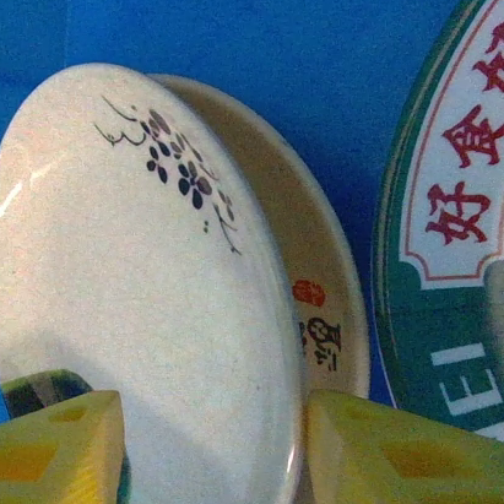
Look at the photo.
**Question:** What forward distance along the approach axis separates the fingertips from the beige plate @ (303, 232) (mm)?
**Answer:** around 42 mm

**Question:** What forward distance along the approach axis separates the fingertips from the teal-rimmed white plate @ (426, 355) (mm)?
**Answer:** around 13 mm

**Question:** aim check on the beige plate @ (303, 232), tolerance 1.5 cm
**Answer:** no

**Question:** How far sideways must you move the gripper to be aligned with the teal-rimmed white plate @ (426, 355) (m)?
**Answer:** 0.046 m to the right

